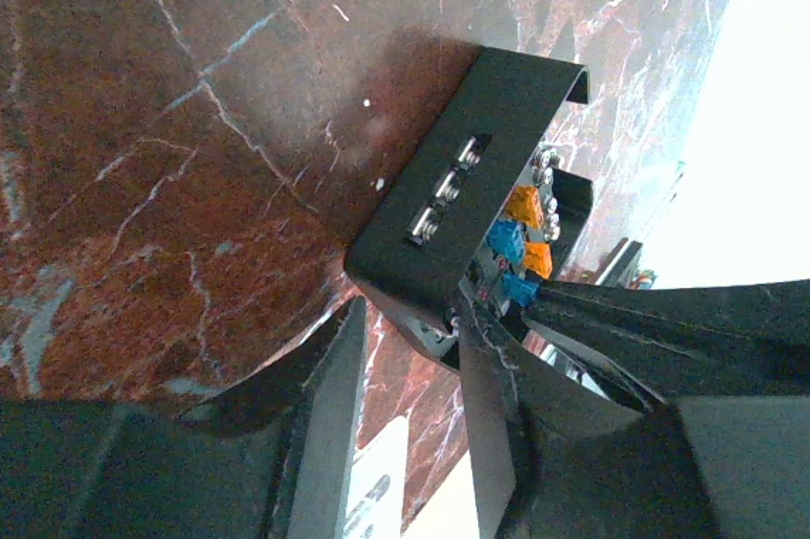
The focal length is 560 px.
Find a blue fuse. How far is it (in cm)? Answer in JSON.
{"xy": [505, 236], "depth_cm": 16.2}
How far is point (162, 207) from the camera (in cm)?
9.7
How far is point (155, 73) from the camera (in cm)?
8.8
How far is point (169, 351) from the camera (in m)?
0.11
